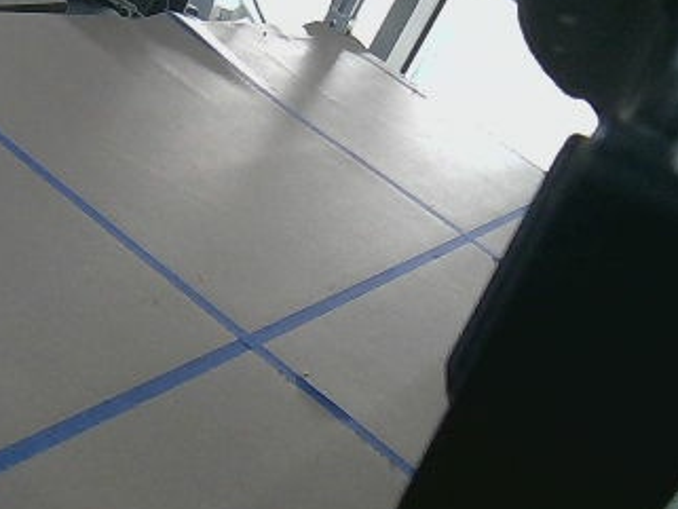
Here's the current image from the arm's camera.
[request] Order the spot at (294,271) and the spot at (28,467) by distance to the camera: which is closest?
[reply] the spot at (28,467)
[request] how far away is the spot at (9,144) from the camera in this shot
[reply] around 65.0 centimeters
[request] Can you tell how far the spot at (146,45) is from the camera?
[reply] around 94.6 centimeters
[request] Does the spot at (571,497) or the spot at (252,96) sit farther from the camera?
[reply] the spot at (252,96)
[request] How far is the spot at (294,271) from the spot at (28,467)?
[reply] around 32.1 centimeters
